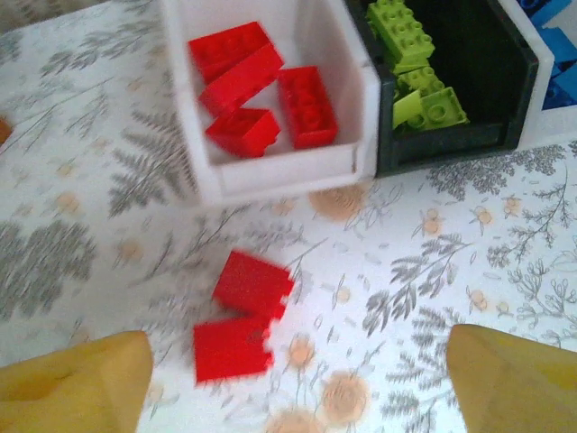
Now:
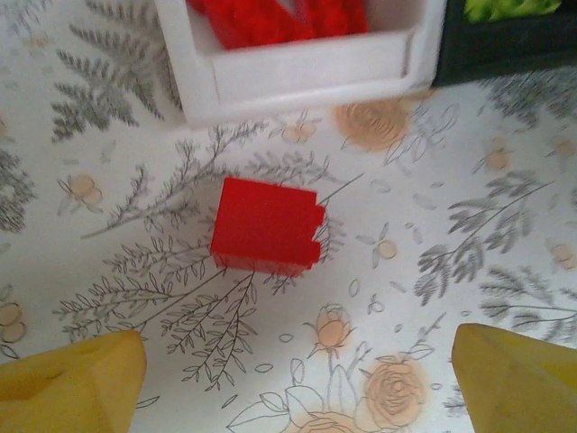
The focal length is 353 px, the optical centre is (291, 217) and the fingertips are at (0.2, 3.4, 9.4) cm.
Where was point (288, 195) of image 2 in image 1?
[266, 267]
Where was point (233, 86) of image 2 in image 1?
[235, 185]
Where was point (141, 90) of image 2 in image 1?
[170, 177]
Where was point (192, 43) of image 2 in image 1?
[206, 155]
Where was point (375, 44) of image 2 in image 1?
[332, 153]
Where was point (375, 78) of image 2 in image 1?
[333, 175]
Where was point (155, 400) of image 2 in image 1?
[175, 401]
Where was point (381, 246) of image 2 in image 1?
[339, 292]
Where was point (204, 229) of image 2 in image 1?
[212, 279]
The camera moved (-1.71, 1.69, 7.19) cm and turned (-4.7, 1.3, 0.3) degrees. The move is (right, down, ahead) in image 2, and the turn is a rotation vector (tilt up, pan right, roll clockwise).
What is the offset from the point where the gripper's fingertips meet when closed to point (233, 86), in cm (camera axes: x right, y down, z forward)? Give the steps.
Same point in image 1: (235, 185)
Lens distortion: small
Corrected for the turn = (235, 185) rotated by (4.7, -1.3, -0.3) degrees = (226, 156)
Shift in y = 156 - 86 = 70 px
Pixels from centre = 156 - 217 = -61 px
Depth = (focal length * move down - pixels from centre * move ahead) / shift = (353 * 1.69 - (-61) * 7.19) / 70 = (596.57 - (-438.59)) / 70 = 1035.16 / 70 = 14.8 cm
Right of the camera = (x - centre x) * depth / focal length = (233 - 291) * 14.8 / 353 = -2.4 cm
Down from the camera = (y - centre y) * depth / focal length = (86 - 217) * 14.8 / 353 = -5.5 cm
From the fingertips = (right, down, depth) - fingertips = (-2.4, -5.5, 14.8) - (0.2, 3.4, 9.4) = (-2.6, -8.9, 5.4) cm
If I closed now, would that point be between the fingertips? no
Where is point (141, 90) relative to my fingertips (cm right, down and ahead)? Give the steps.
Same point in image 1: (170, 177)
Lens distortion: small
Corrected for the turn = (170, 177) rotated by (4.7, -1.3, -0.3) degrees = (159, 148)
Shift in y = 148 - 90 = 58 px
Pixels from centre = 148 - 217 = -69 px
Depth = (focal length * move down - pixels from centre * move ahead) / shift = (353 * 1.69 - (-69) * 7.19) / 58 = (596.57 - (-496.11)) / 58 = 1092.68 / 58 = 18.8 cm
Right of the camera = (x - centre x) * depth / focal length = (141 - 291) * 18.8 / 353 = -8.0 cm
Down from the camera = (y - centre y) * depth / focal length = (90 - 217) * 18.8 / 353 = -6.8 cm
From the fingertips = (right, down, depth) - fingertips = (-8.0, -6.8, 18.8) - (0.2, 3.4, 9.4) = (-8.2, -10.2, 9.4) cm
If I closed now, would that point be between the fingertips? no
